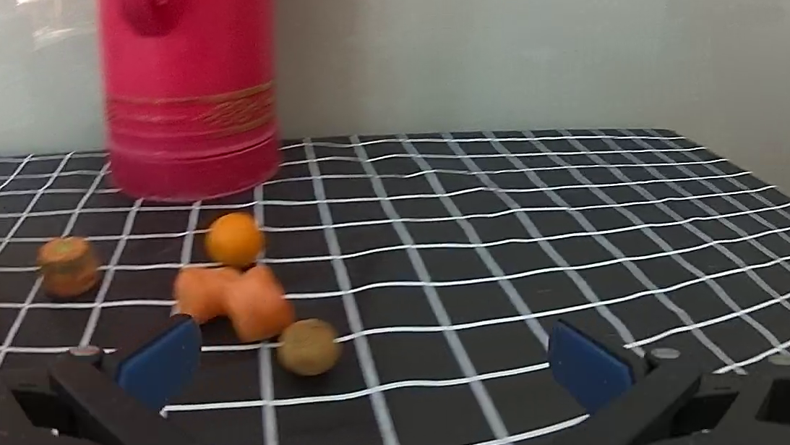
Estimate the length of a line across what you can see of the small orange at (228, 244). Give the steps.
True size ≈ 3.2 cm
Endpoints: (208, 256), (258, 228)
Apparent size = √((258 − 208)² + (256 − 228)²) = 57 px
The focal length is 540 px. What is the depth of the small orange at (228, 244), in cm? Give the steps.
Distance = focal length × true size / apparent size = 540 × 3.2 / 57 = 30.3 cm
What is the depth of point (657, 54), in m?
0.58
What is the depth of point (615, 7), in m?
0.54
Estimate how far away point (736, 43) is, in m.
0.60
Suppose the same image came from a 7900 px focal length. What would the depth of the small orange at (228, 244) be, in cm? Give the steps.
Distance = focal length × true size / apparent size = 7900 × 3.2 / 57 = 443.5 cm
